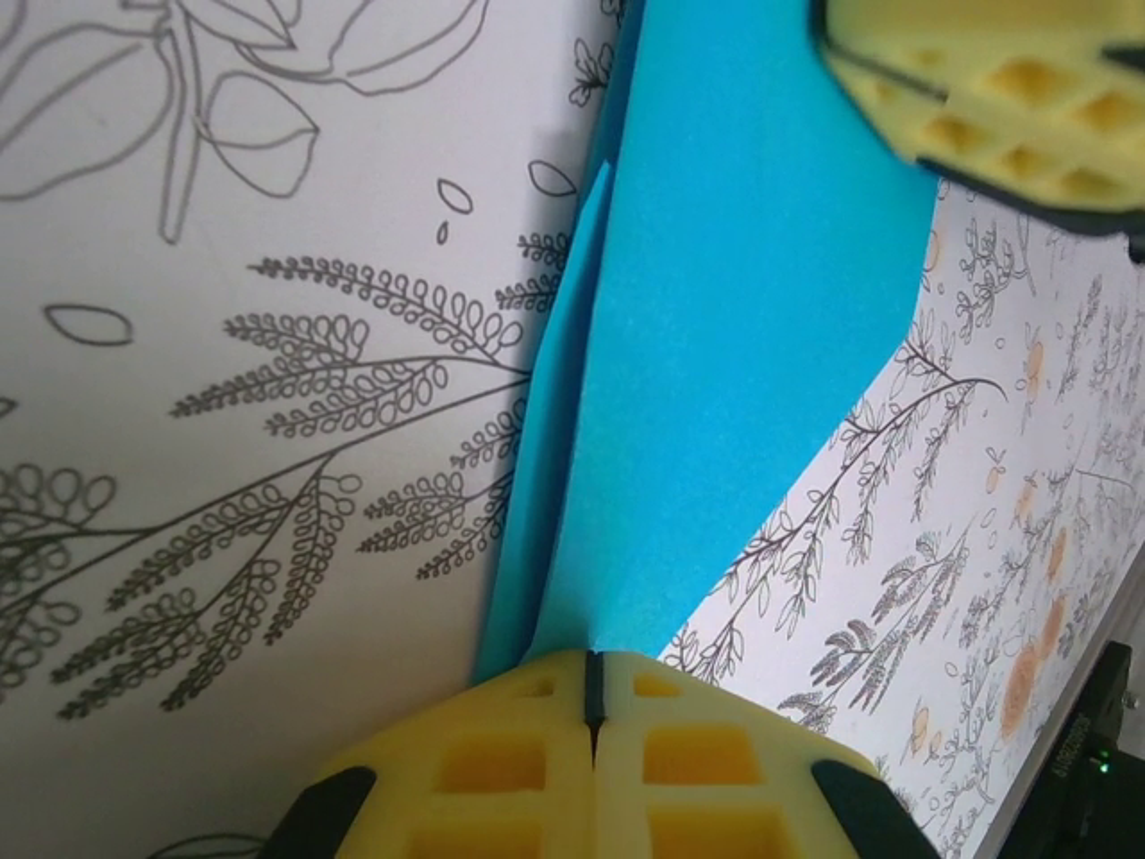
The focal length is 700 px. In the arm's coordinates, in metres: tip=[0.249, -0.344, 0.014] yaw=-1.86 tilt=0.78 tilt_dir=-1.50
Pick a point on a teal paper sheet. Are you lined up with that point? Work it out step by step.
Teal paper sheet: pixel (764, 240)
Going straight down, the gripper lands at: (577, 677)
Error right in the image ≈ 0.036 m
Error up in the image ≈ 0.060 m
Image right, in the arm's axes = (cos(yaw), sin(yaw)) = (cos(-1.86), sin(-1.86)) = (-0.285, -0.958)
Image up, in the arm's axes = (-sin(yaw), cos(yaw)) = (0.958, -0.285)
Move = error right × image right + error up × image up = 0.036 × (-0.285, -0.958) + 0.060 × (0.958, -0.285) = (0.047, -0.052) m
New position = tip + move = (0.249, -0.344) + (0.047, -0.052) = (0.296, -0.396) m
Length of the move = √(0.047² + (-0.052)²) = 0.070 m
Lined up (within 0.02 m)? 0.070 ≥ 0.02, so no
